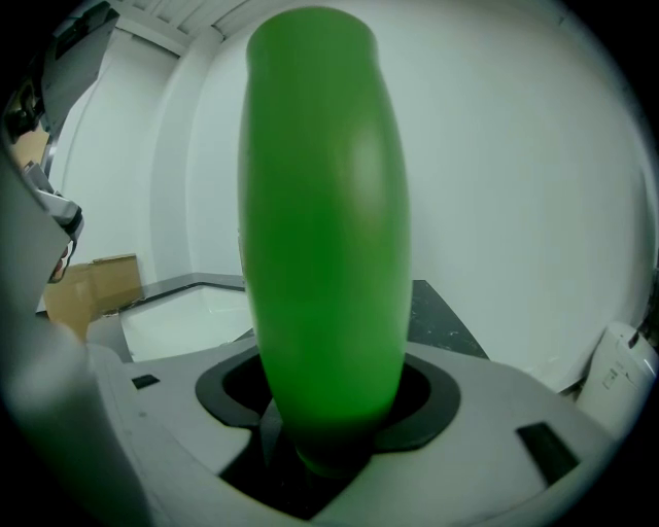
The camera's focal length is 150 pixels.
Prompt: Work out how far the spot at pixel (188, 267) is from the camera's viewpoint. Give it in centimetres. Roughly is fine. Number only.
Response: 67

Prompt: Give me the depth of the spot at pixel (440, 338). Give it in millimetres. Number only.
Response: 145

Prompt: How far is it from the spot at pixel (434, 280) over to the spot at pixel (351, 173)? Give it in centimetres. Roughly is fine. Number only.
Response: 42

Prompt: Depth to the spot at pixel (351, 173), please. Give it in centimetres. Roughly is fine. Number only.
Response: 4

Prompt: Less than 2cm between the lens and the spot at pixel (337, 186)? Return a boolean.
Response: false

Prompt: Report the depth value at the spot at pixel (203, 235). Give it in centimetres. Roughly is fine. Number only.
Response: 61

